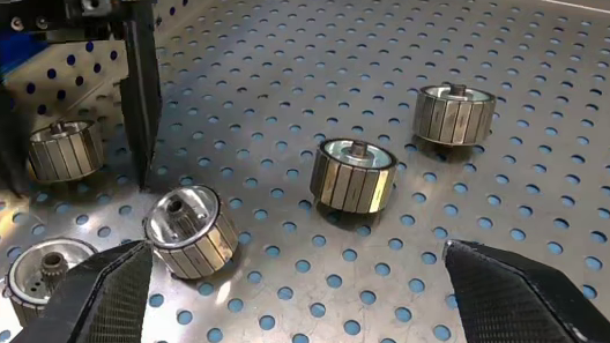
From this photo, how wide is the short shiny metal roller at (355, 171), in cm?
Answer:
I'd put it at 3.6 cm.
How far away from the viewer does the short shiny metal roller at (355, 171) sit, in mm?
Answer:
Around 196 mm.
